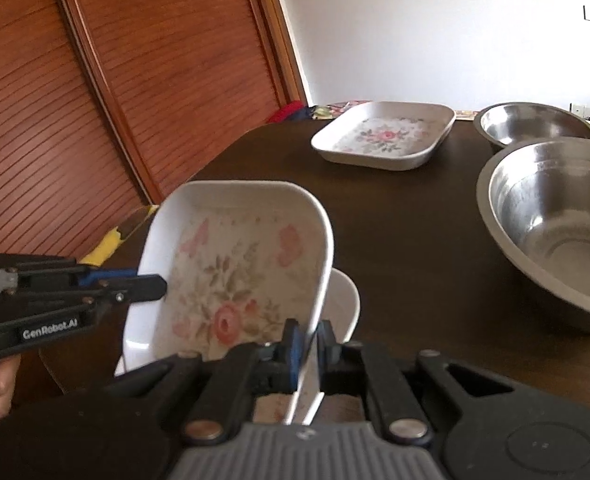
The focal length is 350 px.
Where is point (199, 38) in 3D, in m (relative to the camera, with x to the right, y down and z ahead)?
(-0.305, -0.629, 0.939)

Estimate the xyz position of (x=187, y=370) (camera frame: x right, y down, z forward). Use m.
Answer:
(-0.026, 0.030, 0.076)

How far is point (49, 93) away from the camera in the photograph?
60.1 cm

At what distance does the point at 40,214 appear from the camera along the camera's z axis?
62.1 cm

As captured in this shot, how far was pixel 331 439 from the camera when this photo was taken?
0.053 m

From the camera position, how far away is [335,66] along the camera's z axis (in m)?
2.162

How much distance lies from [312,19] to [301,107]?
1175 mm

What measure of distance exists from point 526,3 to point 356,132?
1739 millimetres

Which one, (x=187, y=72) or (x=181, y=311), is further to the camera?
(x=187, y=72)

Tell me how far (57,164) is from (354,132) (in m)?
0.653

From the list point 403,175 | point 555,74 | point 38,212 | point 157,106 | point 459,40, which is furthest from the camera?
point 459,40

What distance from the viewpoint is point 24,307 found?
0.134 meters

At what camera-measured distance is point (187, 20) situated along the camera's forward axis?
2.926 feet

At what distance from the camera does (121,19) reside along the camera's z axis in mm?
715

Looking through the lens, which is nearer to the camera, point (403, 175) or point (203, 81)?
point (403, 175)

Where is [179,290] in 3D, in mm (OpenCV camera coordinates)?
(-68, 29, 196)

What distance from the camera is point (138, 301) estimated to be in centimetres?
18.8

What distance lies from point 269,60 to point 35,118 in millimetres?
871

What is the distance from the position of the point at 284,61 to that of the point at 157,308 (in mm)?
1288

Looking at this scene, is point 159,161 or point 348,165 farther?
point 159,161

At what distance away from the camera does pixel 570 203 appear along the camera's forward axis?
0.221m

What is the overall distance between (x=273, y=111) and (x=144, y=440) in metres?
1.307

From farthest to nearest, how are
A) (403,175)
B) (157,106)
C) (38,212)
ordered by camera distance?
(157,106)
(38,212)
(403,175)
